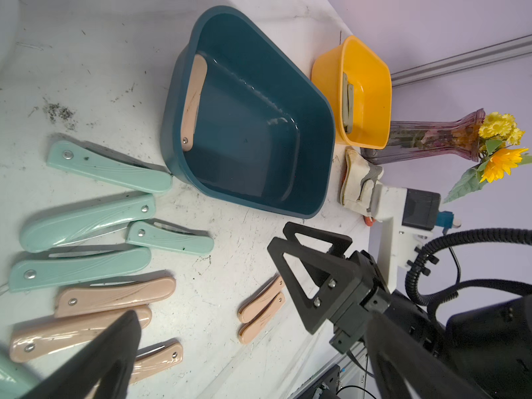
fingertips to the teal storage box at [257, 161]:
249 millimeters
